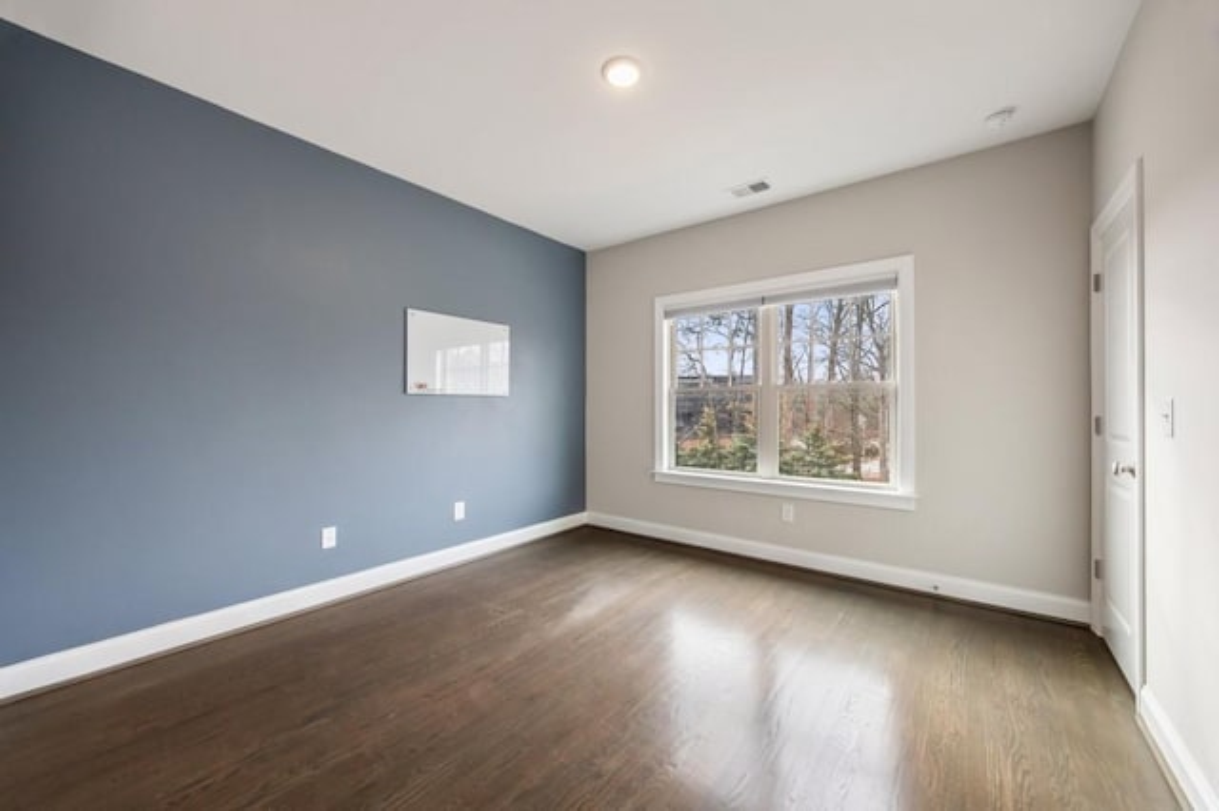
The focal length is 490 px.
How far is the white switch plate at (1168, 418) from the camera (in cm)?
170.0
